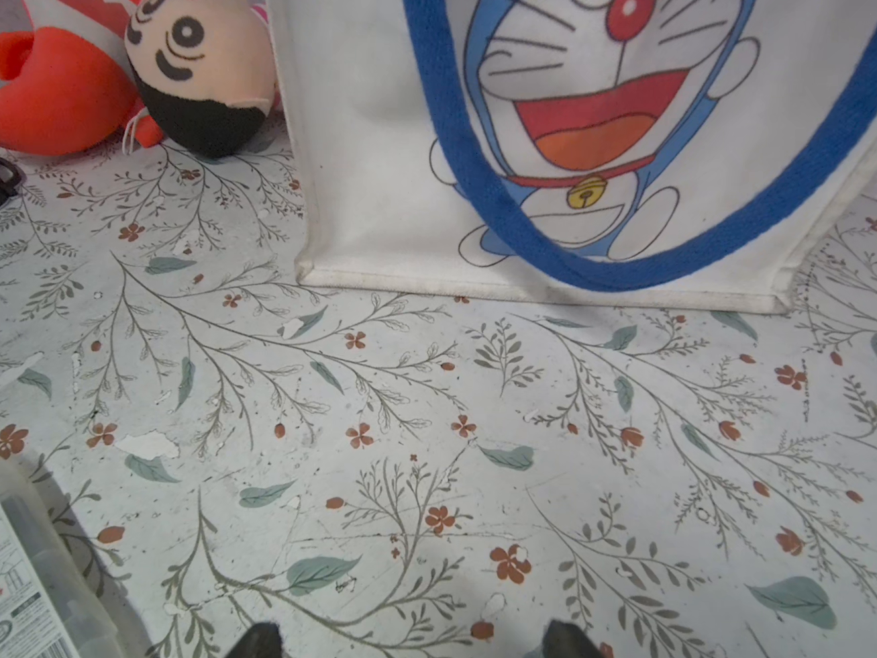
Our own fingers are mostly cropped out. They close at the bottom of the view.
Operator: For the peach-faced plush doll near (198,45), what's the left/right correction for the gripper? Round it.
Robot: Left 6 inches
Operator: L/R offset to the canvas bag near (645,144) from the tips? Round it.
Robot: Right 4 inches
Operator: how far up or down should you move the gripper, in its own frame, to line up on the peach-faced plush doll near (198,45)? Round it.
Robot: Up 6 inches
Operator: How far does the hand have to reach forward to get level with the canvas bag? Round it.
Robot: 7 inches
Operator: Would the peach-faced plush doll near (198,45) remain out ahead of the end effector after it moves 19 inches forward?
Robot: No
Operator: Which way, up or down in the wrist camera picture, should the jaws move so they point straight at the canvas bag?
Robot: Up
